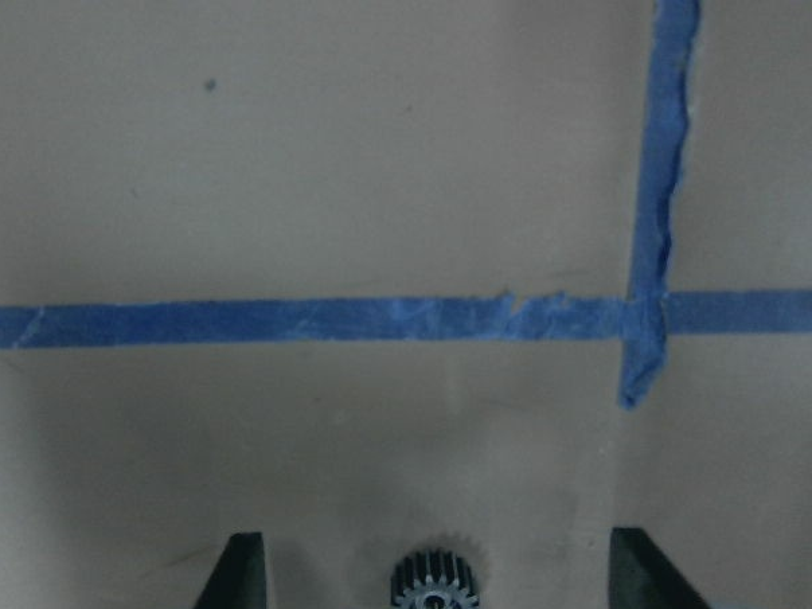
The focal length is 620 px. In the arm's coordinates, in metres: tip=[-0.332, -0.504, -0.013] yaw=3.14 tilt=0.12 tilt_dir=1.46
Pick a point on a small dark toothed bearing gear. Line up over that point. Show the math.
Small dark toothed bearing gear: pixel (433, 590)
Spot straight below the gripper: (433, 548)
Offset right in the image ≈ 0.000 m
Offset up in the image ≈ -0.006 m
Image right, in the arm's axes = (cos(yaw), sin(yaw)) = (cos(3.14), sin(3.14)) = (-1.000, 0.002)
Image up, in the arm's axes = (-sin(yaw), cos(yaw)) = (-0.002, -1.000)
Move = offset right · image right + offset up · image up = 0.000 · (-1.000, 0.002) + (-0.006) · (-0.002, -1.000) = (0.000, 0.006) m
New position = tip + move = (-0.332, -0.504) + (0.000, 0.006) = (-0.332, -0.498) m
Distance to move = √(0.000² + 0.006²) = 0.006 m
Already lined up (within 0.02 m)? 0.006 < 0.02, so yes
